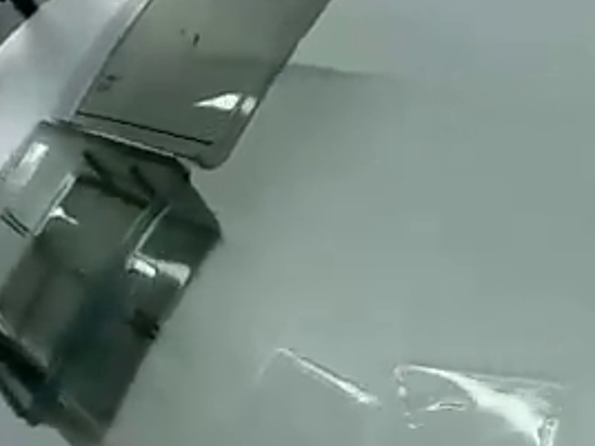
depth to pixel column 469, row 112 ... 8.6 inches
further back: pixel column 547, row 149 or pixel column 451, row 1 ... pixel column 451, row 1
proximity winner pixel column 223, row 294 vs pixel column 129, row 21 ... pixel column 223, row 294
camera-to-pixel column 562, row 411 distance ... 5.0 inches
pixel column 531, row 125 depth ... 8.0 inches
